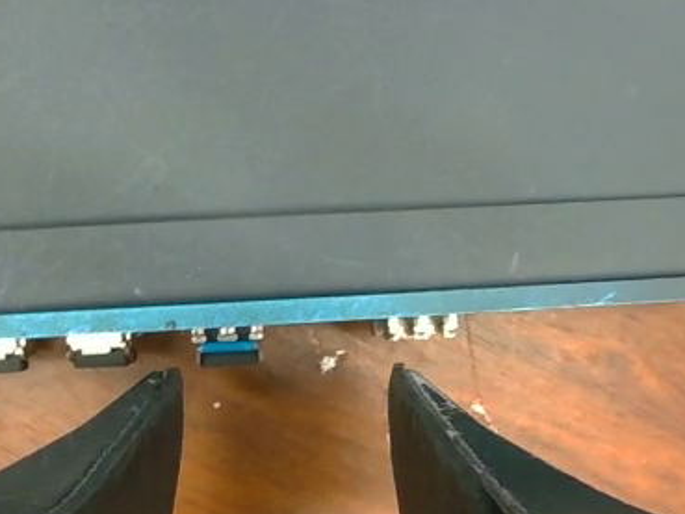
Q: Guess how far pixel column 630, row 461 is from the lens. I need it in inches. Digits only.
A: 7.4
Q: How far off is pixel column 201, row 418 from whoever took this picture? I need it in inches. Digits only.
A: 6.9
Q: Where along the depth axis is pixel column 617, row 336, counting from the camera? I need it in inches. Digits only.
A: 7.5
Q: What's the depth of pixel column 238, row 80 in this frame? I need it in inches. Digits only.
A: 5.5
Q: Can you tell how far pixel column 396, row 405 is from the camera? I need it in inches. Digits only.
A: 5.3
